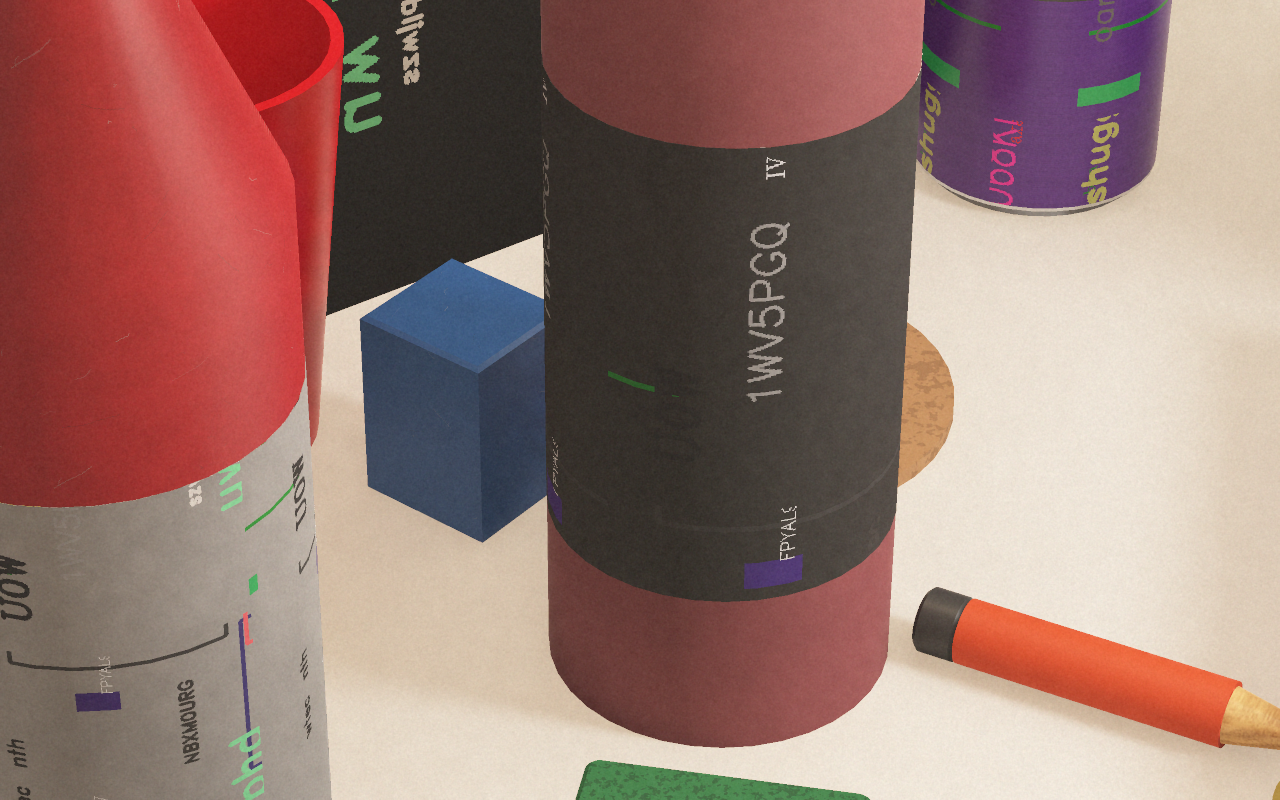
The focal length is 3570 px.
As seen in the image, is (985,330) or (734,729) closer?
(734,729)

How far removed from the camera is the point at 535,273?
0.92 meters

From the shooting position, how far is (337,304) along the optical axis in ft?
4.34

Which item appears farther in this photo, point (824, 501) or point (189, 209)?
point (824, 501)

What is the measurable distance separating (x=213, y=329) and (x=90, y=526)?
0.04 m

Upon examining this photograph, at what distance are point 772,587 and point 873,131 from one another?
106mm

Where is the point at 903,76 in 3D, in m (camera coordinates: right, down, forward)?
(0.051, -0.063, 0.694)

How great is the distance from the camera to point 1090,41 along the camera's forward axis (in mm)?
910

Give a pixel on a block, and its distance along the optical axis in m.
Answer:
[457, 399], 0.807 m

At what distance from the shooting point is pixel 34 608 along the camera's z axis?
0.60 meters

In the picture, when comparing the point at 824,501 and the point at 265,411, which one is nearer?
the point at 265,411

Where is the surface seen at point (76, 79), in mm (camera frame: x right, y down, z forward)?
(-88, -50, 560)

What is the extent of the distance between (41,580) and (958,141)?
39.9cm

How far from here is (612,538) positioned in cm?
74.6

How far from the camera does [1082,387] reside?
2.886 ft

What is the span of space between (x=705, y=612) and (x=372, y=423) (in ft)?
0.39

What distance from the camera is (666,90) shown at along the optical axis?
67.7 centimetres

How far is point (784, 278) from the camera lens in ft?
2.30
